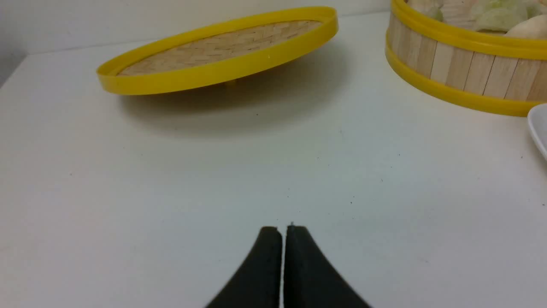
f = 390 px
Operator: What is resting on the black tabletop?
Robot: The tabletop isn't black but white, and it holds round objects with yellow rims.
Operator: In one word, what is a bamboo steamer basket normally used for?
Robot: Steaming
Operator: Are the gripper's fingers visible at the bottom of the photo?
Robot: Yes, the dark gripper fingers are visible at the bottom edge.
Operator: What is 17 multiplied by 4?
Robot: 17 multiplied by 4 is 68.
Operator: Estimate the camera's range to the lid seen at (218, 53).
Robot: 456 mm
